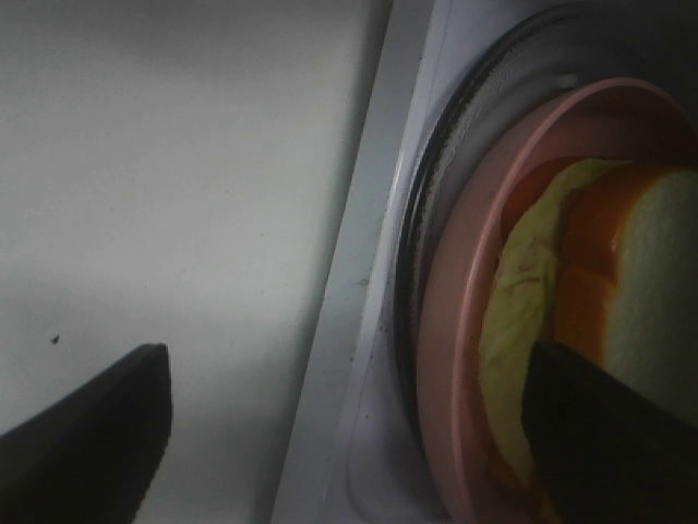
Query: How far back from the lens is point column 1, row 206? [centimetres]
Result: 17.6 centimetres.
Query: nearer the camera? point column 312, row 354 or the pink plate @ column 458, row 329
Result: The pink plate @ column 458, row 329.
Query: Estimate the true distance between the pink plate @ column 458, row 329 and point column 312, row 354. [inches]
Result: 2.8 inches.
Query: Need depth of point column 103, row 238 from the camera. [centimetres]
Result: 19.4 centimetres.
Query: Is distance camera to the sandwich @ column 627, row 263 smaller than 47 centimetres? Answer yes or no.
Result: Yes.
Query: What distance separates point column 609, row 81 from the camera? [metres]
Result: 0.219 metres.
